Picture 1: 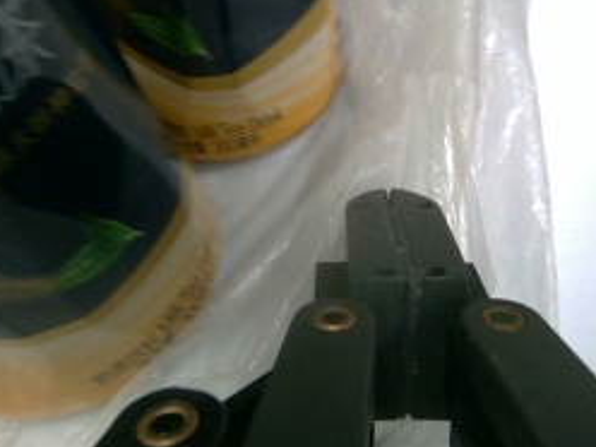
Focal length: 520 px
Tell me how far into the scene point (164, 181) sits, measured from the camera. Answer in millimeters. 82 mm
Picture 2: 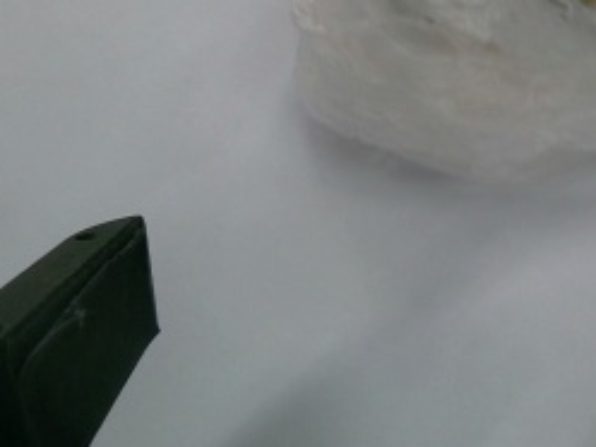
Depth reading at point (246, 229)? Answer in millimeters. 189 mm
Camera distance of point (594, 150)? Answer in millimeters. 219 mm
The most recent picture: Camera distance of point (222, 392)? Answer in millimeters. 151 mm
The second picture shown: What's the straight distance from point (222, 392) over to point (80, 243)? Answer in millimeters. 81 mm
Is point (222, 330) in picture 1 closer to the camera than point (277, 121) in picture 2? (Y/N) Y
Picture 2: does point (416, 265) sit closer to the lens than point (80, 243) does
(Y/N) N
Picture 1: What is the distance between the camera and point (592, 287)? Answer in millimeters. 108 mm
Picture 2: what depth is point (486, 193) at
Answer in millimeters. 202 mm
